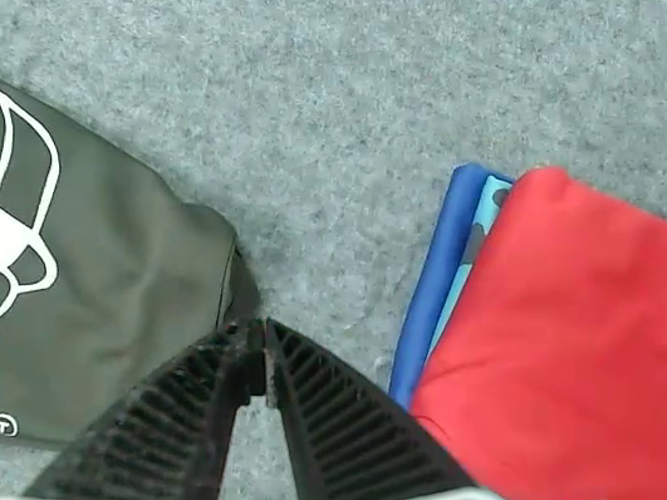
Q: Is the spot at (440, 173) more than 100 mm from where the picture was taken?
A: Yes
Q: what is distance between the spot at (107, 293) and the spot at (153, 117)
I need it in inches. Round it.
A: 3 in
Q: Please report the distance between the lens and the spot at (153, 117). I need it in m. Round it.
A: 0.27 m or so.
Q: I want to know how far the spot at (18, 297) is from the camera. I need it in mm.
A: Its depth is about 252 mm.
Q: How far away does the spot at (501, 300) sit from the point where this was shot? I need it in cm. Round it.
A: I'd say 25 cm.
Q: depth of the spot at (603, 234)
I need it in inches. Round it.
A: 10 in.
